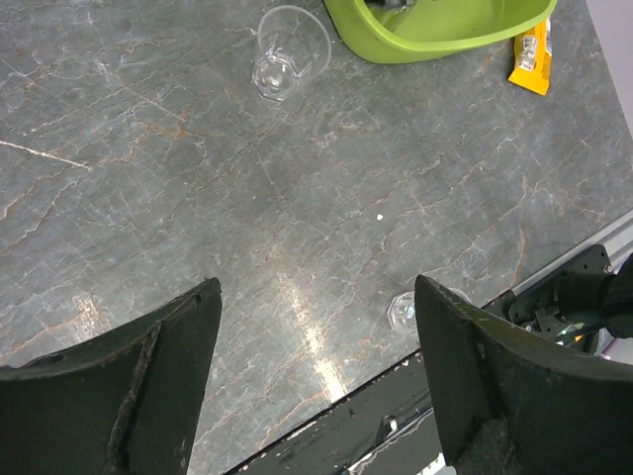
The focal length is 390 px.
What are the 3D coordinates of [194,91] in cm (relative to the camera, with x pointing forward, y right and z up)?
(35.7, -11.9, 13.6)

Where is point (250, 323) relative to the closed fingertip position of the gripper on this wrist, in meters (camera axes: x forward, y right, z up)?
(0.213, -0.065, -0.059)

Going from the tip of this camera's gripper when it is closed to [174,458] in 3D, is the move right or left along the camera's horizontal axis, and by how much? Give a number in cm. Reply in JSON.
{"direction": "left", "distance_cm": 3.7}

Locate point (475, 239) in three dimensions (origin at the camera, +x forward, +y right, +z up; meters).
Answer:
(0.465, 0.183, -0.002)

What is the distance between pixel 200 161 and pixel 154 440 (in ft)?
0.978

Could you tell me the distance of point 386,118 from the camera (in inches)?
16.93

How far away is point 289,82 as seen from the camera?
38.5 centimetres

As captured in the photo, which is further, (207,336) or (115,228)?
(115,228)

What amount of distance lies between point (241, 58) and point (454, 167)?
0.266 m

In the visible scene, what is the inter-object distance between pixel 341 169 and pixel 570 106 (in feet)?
1.234

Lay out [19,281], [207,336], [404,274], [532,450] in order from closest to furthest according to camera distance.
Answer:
[532,450] < [207,336] < [19,281] < [404,274]

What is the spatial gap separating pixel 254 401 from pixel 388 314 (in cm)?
16.1

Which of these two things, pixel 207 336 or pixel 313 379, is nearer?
pixel 207 336

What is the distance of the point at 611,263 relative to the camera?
553 mm

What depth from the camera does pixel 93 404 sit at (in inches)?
2.61

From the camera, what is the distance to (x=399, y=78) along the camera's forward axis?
0.440m

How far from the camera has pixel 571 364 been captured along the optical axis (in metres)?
0.068

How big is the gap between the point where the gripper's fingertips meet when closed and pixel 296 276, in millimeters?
233

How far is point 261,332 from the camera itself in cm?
36.5

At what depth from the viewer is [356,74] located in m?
0.420

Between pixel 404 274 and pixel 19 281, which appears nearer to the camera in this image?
pixel 19 281

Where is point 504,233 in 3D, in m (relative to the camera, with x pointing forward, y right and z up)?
(0.483, 0.228, 0.007)

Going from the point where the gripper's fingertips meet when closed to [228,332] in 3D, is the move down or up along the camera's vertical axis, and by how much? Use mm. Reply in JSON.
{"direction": "down", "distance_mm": 67}

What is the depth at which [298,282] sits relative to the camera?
0.381 metres

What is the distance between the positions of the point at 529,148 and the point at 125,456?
557mm

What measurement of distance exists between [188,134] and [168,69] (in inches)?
2.39

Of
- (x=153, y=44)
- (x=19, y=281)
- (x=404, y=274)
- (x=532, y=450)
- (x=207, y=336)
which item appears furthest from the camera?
(x=404, y=274)
